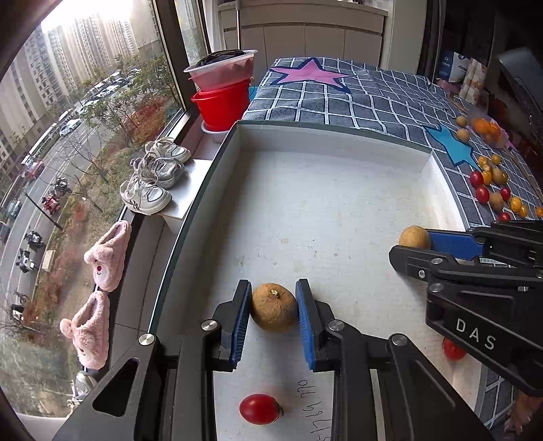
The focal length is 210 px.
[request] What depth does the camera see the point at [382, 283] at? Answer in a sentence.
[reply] From the lens, the point at [382, 283] is about 127 mm away.
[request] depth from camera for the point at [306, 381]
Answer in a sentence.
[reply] From the lens, the point at [306, 381] is about 98 mm away.
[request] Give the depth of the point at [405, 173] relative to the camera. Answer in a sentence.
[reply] The distance between the lens and the point at [405, 173] is 183 mm.
